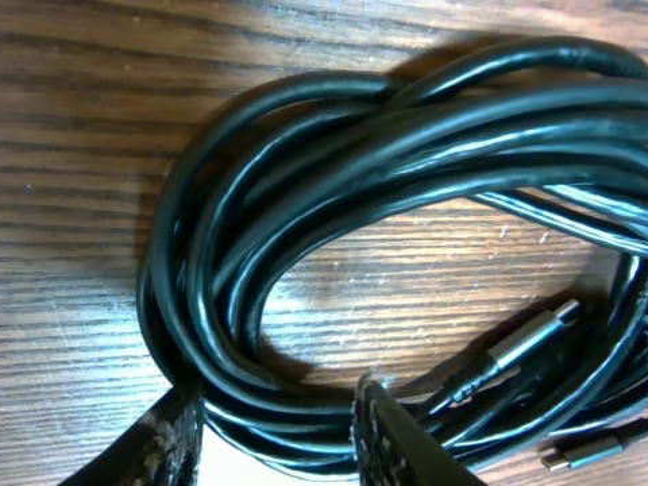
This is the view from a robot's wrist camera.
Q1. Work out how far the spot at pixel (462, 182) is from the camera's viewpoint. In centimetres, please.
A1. 8.2 cm

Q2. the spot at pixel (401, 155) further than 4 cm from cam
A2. yes

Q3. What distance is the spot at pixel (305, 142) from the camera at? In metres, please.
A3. 0.078 m

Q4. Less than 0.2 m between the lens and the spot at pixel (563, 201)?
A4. yes

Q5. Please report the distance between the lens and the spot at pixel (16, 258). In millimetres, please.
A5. 78 mm

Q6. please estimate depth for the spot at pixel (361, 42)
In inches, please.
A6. 2.9 in

